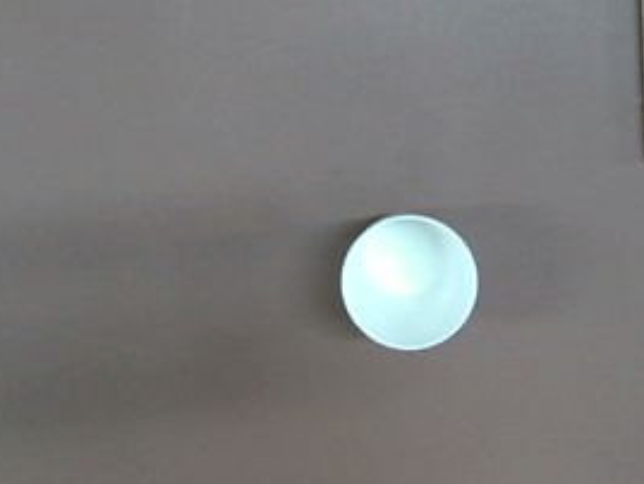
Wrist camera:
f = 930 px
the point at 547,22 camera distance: 57.0 centimeters
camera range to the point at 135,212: 60.0 centimeters
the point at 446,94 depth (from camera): 58.0 centimeters
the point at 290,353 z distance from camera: 61.2 centimeters
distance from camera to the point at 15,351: 61.9 centimeters
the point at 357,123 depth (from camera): 58.5 centimeters
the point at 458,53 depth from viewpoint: 57.5 centimeters
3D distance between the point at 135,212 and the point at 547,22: 28.4 centimeters
